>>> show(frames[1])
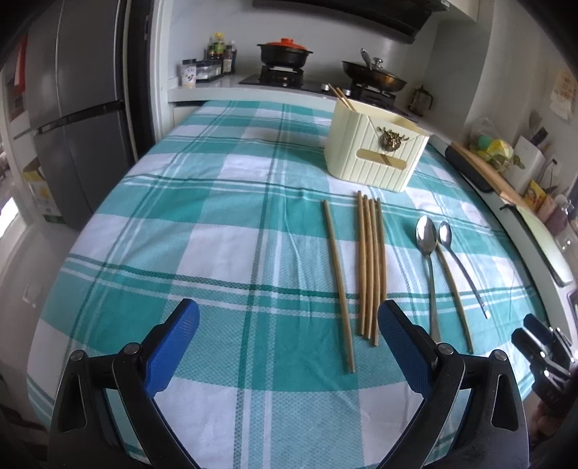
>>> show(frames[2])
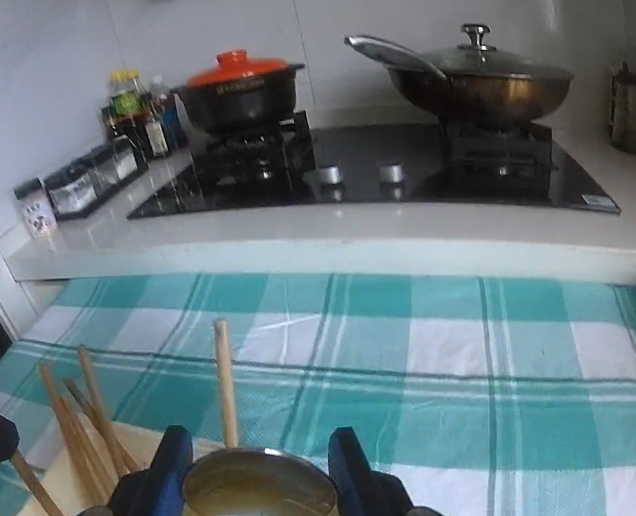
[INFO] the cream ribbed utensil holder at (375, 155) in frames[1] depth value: 0.335 m.
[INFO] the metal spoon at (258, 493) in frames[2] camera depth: 0.100 m.
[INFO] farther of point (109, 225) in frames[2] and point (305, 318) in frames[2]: Point (109, 225) in frames[2].
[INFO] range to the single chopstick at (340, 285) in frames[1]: 0.223 m.
